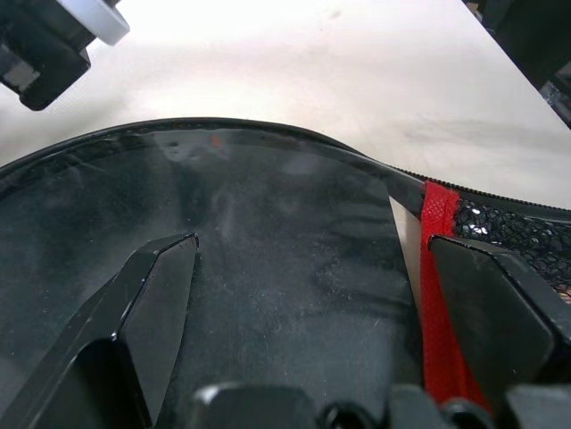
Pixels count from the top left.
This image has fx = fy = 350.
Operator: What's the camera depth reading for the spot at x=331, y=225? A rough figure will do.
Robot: ~117 mm
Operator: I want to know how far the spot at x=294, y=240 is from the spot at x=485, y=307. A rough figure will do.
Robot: ~57 mm
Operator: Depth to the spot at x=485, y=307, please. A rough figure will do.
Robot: ~73 mm
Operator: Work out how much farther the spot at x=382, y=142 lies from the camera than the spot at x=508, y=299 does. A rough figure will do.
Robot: ~92 mm
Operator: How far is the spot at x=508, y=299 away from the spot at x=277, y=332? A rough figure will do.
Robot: ~55 mm
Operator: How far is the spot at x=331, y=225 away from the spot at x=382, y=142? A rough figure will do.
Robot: ~64 mm
